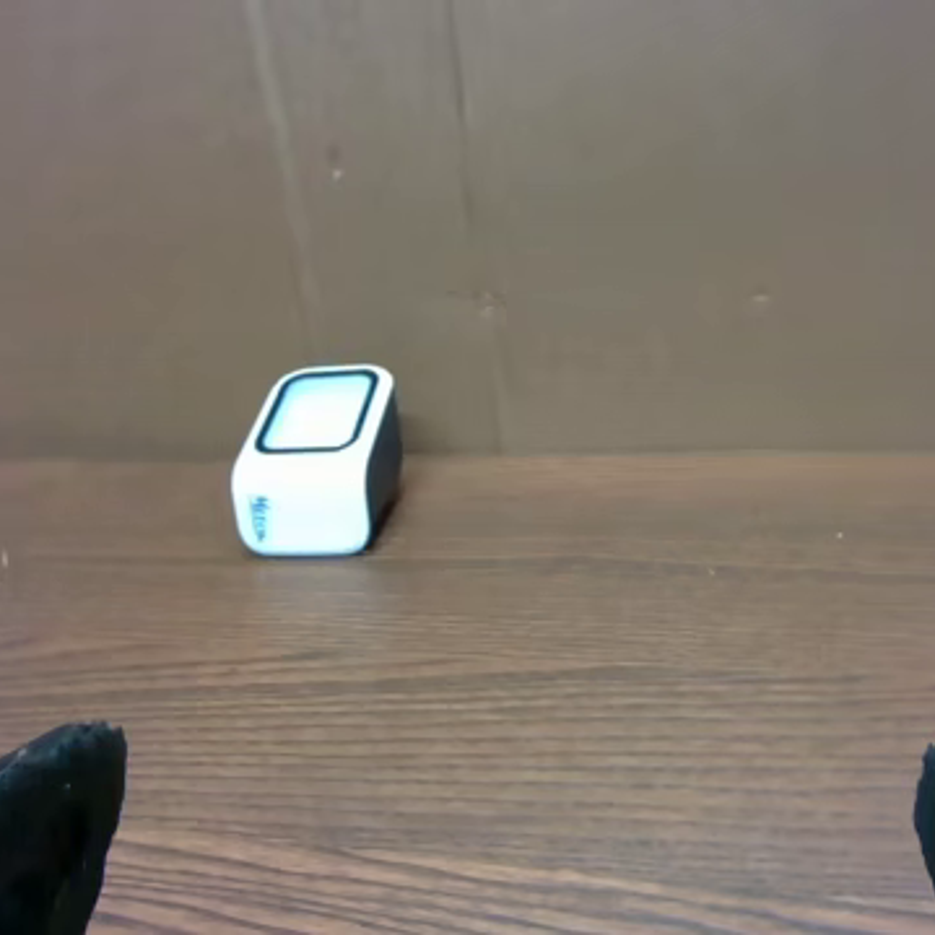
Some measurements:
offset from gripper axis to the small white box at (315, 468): 130mm left; 149mm down
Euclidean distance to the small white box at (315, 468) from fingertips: 449mm
